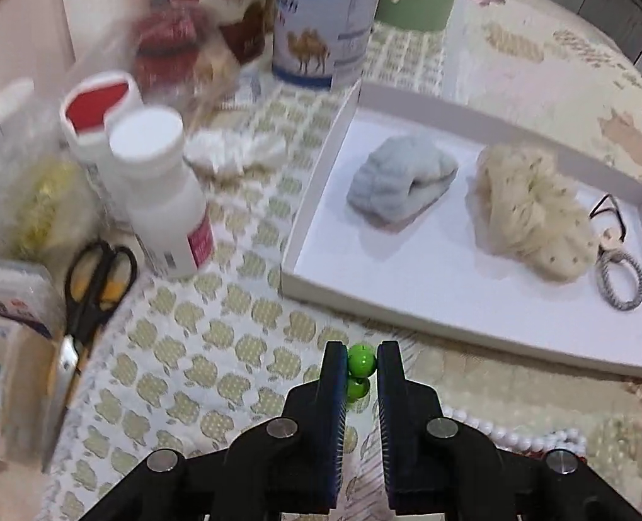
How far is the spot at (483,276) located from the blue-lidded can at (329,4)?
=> ~26.0 cm.
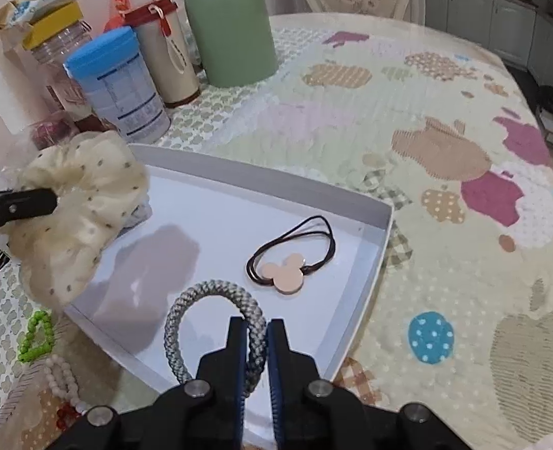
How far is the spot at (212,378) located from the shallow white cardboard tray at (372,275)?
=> ~17.6 cm.
